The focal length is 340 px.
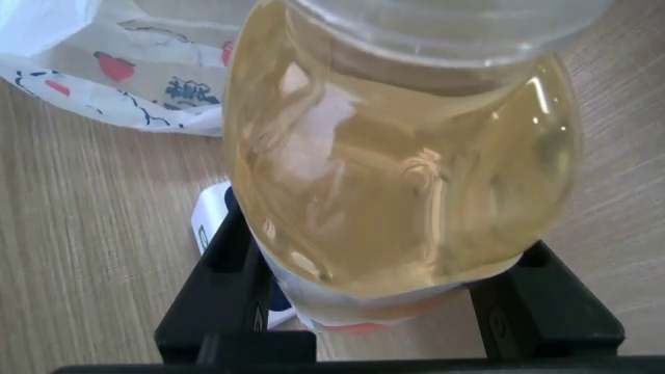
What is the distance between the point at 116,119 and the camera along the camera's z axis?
0.770 feet

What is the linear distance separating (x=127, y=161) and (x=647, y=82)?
0.418m

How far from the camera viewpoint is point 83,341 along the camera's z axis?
19.5cm

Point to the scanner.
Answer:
(211, 224)

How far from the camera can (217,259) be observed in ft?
0.297

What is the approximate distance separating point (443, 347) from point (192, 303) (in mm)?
264

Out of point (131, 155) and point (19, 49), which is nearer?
point (19, 49)

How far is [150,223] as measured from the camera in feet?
0.784

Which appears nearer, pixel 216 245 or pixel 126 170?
pixel 216 245

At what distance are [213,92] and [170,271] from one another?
174 millimetres

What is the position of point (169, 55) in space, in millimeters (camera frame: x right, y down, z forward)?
(-151, -123, 317)

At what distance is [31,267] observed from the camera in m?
0.202

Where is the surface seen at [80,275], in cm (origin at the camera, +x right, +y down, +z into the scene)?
(-15.5, 5.5, 20.9)

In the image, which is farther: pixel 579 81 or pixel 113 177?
pixel 579 81

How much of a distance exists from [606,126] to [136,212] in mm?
395

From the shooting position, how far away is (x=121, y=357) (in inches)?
7.85

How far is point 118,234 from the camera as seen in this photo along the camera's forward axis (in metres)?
0.228

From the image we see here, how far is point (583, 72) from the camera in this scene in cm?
30.8
